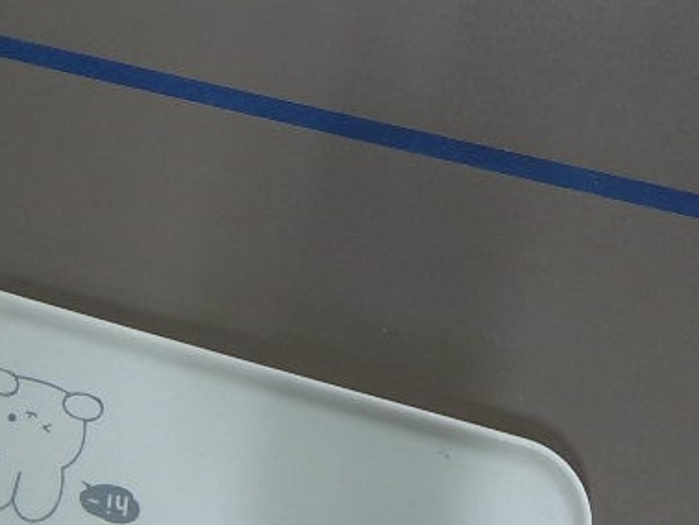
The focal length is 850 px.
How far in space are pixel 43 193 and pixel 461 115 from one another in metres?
0.20

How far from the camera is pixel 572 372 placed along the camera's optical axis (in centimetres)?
36.4

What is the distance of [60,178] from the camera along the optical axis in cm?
40.1

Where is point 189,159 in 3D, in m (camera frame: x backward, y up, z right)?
(-0.392, 0.047, -0.073)

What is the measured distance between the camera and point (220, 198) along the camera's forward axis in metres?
0.39

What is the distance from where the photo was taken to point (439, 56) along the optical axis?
378 mm

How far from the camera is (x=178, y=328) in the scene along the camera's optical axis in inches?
15.35

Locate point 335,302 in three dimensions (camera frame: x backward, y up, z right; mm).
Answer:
(-380, -18, -6)

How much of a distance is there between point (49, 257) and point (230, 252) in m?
0.09

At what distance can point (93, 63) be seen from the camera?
400 mm

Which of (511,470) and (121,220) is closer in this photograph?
(511,470)

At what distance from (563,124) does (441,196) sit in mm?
62

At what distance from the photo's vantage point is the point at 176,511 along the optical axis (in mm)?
384

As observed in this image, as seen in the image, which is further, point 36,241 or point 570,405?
point 36,241

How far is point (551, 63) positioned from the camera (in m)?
0.37

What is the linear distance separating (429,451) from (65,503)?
167 mm

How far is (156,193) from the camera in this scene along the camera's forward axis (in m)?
0.39

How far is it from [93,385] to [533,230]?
0.21m

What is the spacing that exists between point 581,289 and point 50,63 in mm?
265

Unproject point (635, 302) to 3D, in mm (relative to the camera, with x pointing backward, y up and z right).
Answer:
(-362, -17, 122)

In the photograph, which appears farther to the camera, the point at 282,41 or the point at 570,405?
the point at 282,41
